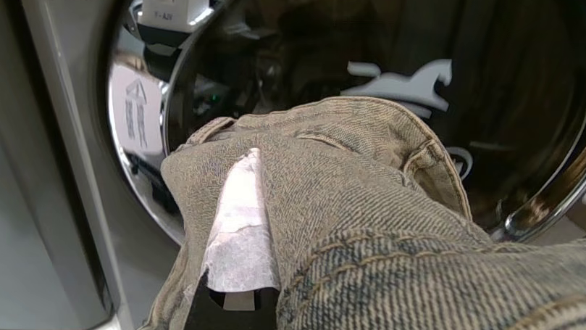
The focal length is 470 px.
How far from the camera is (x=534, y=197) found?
1.711 feet

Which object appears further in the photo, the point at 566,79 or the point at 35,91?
the point at 35,91

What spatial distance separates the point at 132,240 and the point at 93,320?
350 mm

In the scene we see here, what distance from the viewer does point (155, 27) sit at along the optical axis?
0.38 m

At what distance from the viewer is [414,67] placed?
413mm

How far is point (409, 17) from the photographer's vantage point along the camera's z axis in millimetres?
380

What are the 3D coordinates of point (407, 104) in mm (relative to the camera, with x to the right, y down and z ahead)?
(100, -53, 438)

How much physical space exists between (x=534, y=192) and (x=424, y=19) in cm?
24.4

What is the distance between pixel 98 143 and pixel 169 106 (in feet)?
0.35

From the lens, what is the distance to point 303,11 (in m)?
0.38

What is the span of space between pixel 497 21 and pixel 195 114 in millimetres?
261

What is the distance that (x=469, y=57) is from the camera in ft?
1.34

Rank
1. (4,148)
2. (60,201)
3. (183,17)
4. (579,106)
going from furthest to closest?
(60,201), (4,148), (579,106), (183,17)

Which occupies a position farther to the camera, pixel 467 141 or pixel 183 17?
pixel 467 141

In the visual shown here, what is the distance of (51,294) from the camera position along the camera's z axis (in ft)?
2.42

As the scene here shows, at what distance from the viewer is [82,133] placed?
47.2 cm

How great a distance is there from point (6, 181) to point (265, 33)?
392 millimetres

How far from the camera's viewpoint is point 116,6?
370mm

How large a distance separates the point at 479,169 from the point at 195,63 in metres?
0.30

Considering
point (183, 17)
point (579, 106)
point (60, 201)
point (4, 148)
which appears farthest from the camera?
point (60, 201)

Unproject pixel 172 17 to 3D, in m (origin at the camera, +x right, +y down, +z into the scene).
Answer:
(-0.097, -0.118, 0.372)

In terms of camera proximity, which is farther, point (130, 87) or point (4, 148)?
point (4, 148)

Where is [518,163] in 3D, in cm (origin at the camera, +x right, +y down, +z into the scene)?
(21.8, -0.1, 49.0)
